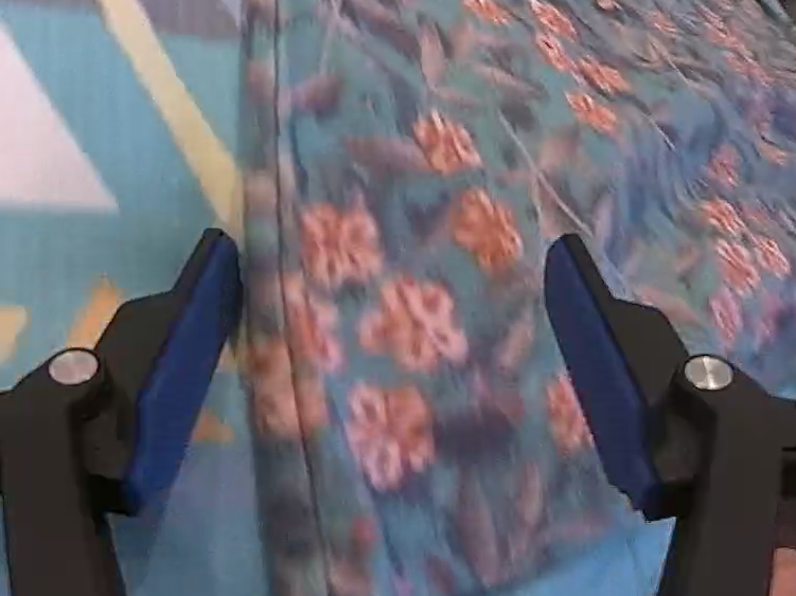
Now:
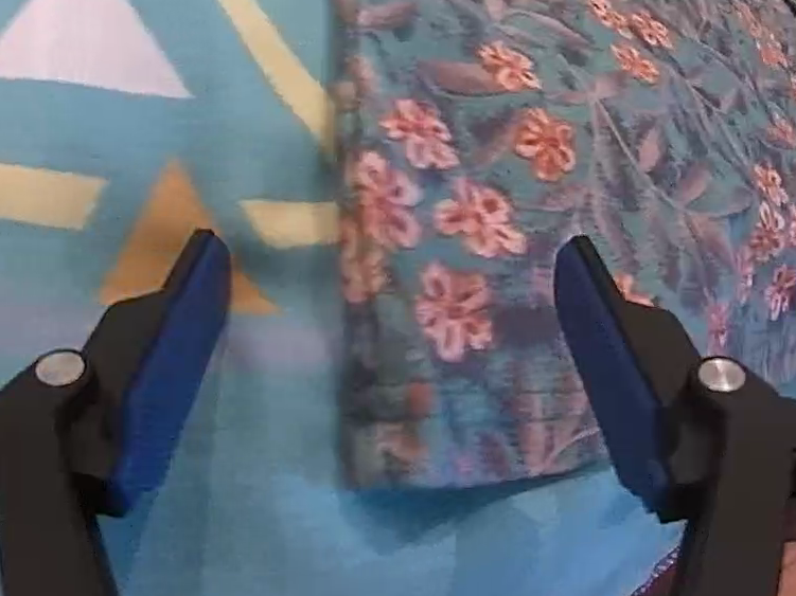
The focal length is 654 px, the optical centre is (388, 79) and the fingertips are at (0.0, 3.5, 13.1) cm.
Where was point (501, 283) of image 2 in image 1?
[439, 396]
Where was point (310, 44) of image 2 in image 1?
[231, 134]
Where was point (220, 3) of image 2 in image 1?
[145, 87]
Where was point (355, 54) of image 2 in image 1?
[276, 144]
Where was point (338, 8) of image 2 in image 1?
[255, 86]
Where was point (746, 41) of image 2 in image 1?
[715, 56]
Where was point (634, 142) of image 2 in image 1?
[586, 212]
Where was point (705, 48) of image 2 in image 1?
[669, 75]
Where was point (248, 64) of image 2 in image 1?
[175, 162]
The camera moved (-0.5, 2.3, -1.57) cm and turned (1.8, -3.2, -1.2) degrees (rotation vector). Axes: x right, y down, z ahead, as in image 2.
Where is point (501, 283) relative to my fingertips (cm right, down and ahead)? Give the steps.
In image 1: (439, 396)
Lens distortion: too large to triangulate
Depth ≈ 13.2 cm
Right of the camera ≈ 2.4 cm
Down from the camera ≈ 4.3 cm
From the fingertips = (right, down, depth) - fingertips = (2.4, 4.3, 13.2) - (0.0, 3.5, 13.1) = (2.4, 0.8, 0.1) cm
Between the fingers? maybe
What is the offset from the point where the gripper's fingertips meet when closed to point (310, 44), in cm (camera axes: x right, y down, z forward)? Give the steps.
In image 1: (231, 134)
Lens distortion: small
Corrected for the turn = (231, 134) rotated by (-1.8, 3.2, 1.2) degrees = (267, 151)
Disparity in y = 151 - 44 = 107 px
Pixels from centre = 151 - 79 = 72 px
Depth = (focal length × move down - pixels from centre × move ahead) / disparity = (654 × 2.3 - 72 × (-1.57)) / 107 = (1504.2 - (-113.04)) / 107 = 1617.24 / 107 = 15.1 cm
Right of the camera = (x - centre x) × depth / focal length = (310 - 388) × 15.1 / 654 = -1.8 cm
Down from the camera = (y - centre y) × depth / focal length = (44 - 79) × 15.1 / 654 = -0.8 cm
From the fingertips = (right, down, depth) - fingertips = (-1.8, -0.8, 15.1) - (0.0, 3.5, 13.1) = (-1.8, -4.3, 2.0) cm
Between the fingers? no
